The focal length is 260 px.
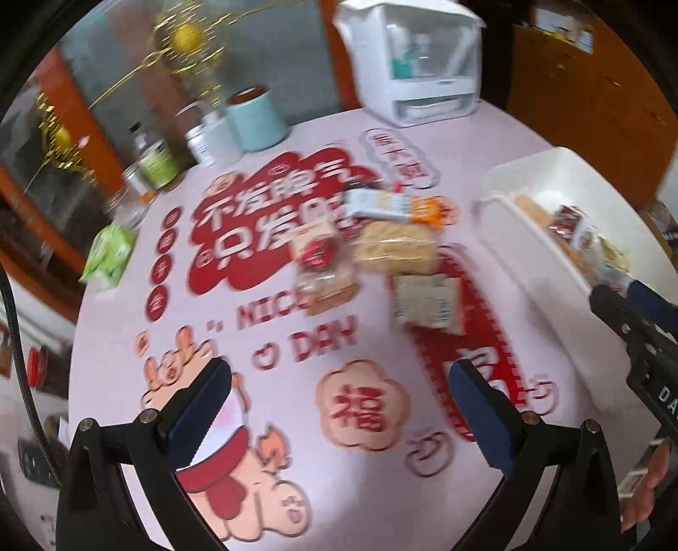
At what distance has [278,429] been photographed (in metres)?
0.218

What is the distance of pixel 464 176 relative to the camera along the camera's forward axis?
34.5cm

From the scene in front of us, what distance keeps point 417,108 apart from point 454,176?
185 mm

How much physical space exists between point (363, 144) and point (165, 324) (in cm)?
44.3

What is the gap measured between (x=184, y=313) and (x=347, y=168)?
33.0 centimetres

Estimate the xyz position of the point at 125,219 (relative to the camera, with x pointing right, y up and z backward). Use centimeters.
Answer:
(-50.1, 16.2, -45.2)

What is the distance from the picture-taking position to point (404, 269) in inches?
10.47

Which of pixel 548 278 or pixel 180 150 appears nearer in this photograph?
pixel 548 278

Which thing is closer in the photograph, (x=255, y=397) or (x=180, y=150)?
(x=255, y=397)

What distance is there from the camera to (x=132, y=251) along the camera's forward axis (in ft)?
1.341

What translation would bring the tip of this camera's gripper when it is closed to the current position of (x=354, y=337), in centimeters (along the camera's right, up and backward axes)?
(1.7, -1.4, -12.3)

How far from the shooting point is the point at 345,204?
350mm

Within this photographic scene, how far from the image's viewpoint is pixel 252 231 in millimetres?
354

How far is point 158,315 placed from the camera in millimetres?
311

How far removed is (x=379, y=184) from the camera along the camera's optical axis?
359 millimetres

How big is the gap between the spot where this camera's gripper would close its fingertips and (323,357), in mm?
123

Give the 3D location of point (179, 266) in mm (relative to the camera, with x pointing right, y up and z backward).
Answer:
(-245, 33, -351)

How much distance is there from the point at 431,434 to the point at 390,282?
16.1 centimetres

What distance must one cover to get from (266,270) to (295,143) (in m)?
0.314

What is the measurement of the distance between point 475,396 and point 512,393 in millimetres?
175

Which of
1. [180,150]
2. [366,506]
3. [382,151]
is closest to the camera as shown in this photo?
[366,506]

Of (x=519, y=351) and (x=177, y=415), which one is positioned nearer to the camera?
(x=177, y=415)

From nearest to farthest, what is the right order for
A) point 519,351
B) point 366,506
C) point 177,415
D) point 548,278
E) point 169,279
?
point 177,415 < point 366,506 < point 548,278 < point 519,351 < point 169,279

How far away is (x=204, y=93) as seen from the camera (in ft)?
1.348

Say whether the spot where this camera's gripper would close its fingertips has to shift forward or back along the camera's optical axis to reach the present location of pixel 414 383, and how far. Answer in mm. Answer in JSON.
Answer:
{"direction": "forward", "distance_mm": 90}

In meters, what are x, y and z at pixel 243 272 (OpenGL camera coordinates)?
(-0.120, 0.019, -0.319)

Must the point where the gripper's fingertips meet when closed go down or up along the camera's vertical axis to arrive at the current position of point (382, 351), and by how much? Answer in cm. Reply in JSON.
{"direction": "down", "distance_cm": 2.6}
